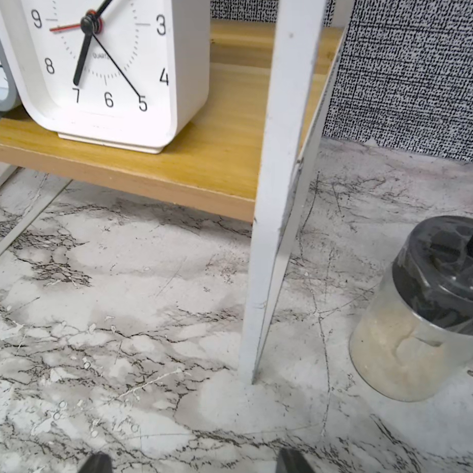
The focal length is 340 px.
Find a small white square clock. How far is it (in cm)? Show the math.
Location: (105, 47)
Endpoints: (10, 67), (208, 67)
Size in pixels = 208 - 10 = 198 px
Real size ≈ 9.2 cm
Distance from the camera = focal length · real size / size in pixels = 340 · 9.2 / 198 = 15.8 cm
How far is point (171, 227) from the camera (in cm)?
37.8
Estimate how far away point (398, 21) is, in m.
0.39
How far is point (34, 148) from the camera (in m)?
0.18
